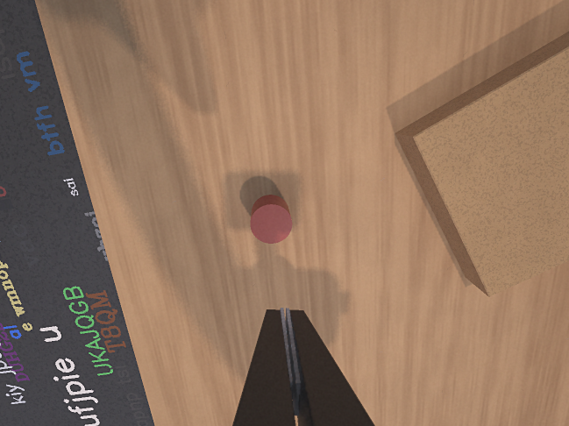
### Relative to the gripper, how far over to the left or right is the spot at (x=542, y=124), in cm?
Approximately 15.8 cm to the right.

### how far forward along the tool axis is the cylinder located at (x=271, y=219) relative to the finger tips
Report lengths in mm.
The cylinder located at (x=271, y=219) is 99 mm ahead.

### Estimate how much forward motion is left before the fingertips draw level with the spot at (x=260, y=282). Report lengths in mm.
The spot at (x=260, y=282) is 125 mm ahead.

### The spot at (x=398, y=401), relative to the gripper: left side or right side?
Going by the photo, right.

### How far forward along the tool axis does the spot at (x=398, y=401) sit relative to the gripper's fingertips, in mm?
It's 127 mm.

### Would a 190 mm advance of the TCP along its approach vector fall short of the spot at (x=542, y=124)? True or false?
False.

